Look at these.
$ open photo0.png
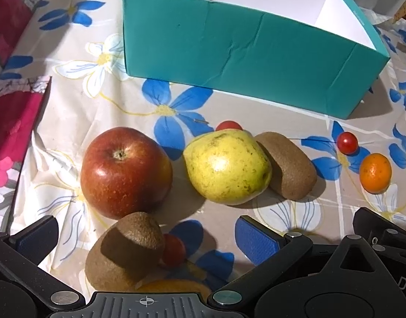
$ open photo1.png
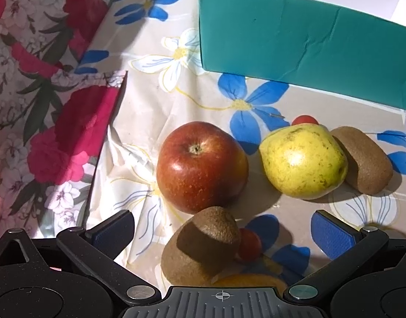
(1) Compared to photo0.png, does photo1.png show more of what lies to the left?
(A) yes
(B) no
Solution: A
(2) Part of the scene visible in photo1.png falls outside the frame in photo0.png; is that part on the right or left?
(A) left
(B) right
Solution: A
